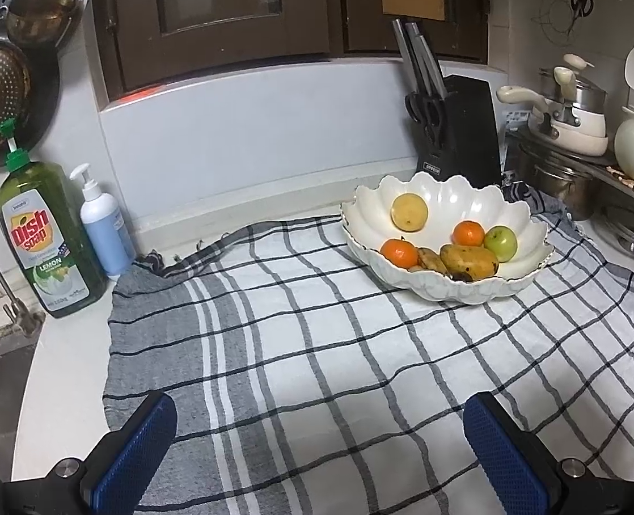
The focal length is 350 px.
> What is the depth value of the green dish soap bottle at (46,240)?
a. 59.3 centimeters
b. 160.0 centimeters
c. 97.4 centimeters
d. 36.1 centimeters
d
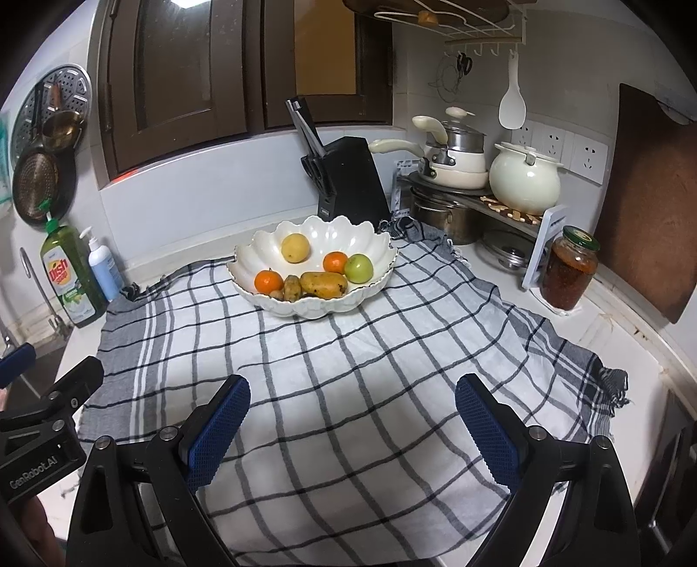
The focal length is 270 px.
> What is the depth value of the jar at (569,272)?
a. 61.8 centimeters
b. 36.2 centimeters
b
